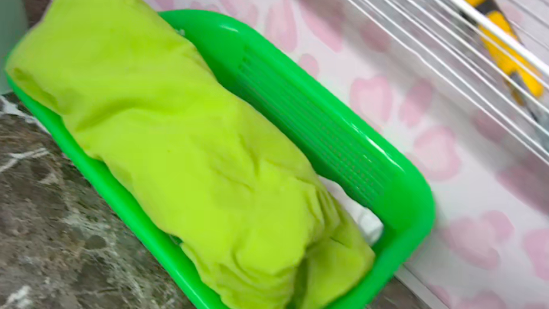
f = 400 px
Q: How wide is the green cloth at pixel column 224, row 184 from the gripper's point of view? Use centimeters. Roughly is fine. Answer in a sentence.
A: The real-world width of the green cloth at pixel column 224, row 184 is close to 10 centimeters.
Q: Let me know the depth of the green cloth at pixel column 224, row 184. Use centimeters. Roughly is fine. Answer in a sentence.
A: The green cloth at pixel column 224, row 184 lies at roughly 27 centimeters from the camera.
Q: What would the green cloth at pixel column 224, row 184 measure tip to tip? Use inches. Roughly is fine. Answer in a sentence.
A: The length of the green cloth at pixel column 224, row 184 is about 12 inches.
